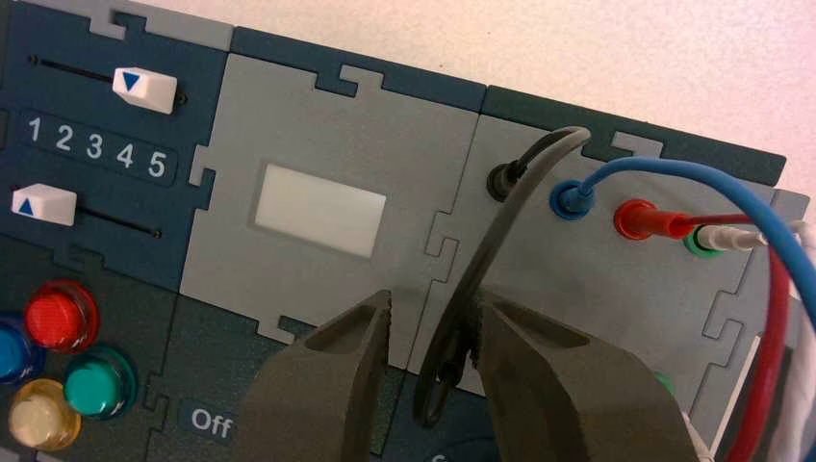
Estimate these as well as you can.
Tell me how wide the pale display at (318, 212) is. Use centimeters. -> Just about 2.4 cm.
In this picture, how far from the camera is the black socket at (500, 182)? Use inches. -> The depth is 5.5 in.
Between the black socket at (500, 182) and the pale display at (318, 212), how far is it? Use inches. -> I'd say 2.7 in.
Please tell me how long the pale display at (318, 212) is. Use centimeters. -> Roughly 4.8 cm.
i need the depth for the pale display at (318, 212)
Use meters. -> It's 0.153 m away.
